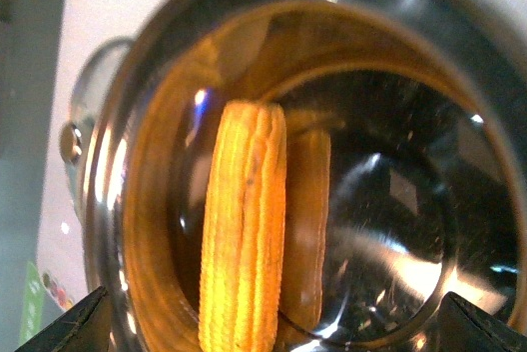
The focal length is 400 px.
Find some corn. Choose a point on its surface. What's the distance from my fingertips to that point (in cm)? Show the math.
Where the fingertips would meet: pixel (273, 304), depth ≈ 10.0 cm
Corn: pixel (244, 232), depth ≈ 21.7 cm
Forward = object depth - fingertip depth = 21.7 - 10.0 = 11.7 cm
Right of the fingertips ≈ -0.7 cm
Down from the fingertips ≈ -1.3 cm
Straight-line distance = √(forward² + right² + down²) = √(11.7² + (-0.7)² + (-1.3)²) = 11.8 cm
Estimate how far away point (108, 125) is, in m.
0.228
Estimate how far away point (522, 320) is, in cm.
11.1
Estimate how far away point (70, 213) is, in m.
0.573
